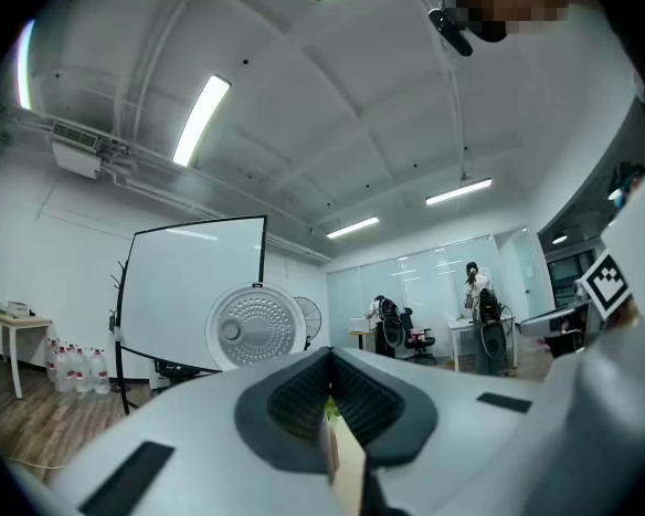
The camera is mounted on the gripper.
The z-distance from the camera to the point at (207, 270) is 84 centimetres.
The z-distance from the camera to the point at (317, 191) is 367 centimetres.
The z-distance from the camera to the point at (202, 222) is 95 centimetres.
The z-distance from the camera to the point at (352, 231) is 488 centimetres.
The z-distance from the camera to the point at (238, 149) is 242 centimetres.
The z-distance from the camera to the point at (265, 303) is 44 centimetres.
